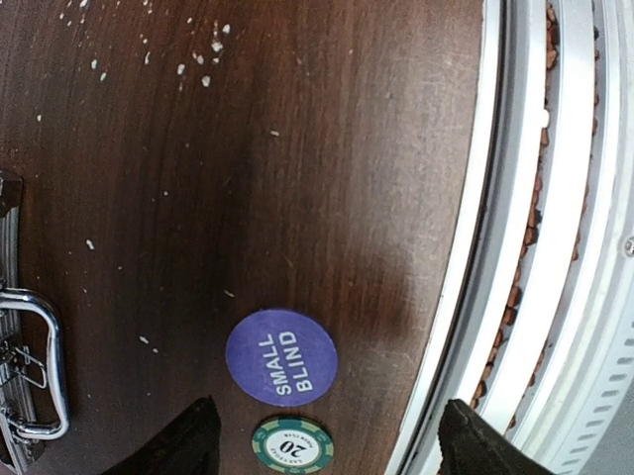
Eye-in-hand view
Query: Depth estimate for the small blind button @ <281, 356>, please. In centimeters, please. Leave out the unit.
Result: 12.9
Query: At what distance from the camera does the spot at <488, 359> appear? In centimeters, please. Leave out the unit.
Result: 13.6
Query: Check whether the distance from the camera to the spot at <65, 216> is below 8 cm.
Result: No
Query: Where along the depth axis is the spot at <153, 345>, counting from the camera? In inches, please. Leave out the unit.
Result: 5.3
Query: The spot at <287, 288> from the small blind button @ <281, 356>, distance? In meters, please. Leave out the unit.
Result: 0.029
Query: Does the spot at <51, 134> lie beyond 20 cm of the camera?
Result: No
